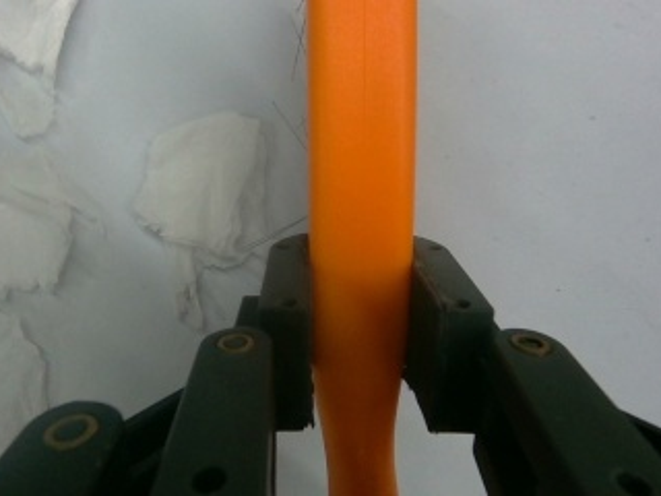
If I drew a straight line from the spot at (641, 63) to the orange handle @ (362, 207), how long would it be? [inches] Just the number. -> 7.1
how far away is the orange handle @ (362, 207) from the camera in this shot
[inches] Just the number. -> 3.4
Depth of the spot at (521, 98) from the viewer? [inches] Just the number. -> 7.3
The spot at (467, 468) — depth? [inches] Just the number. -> 6.7
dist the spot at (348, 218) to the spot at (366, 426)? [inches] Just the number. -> 1.8
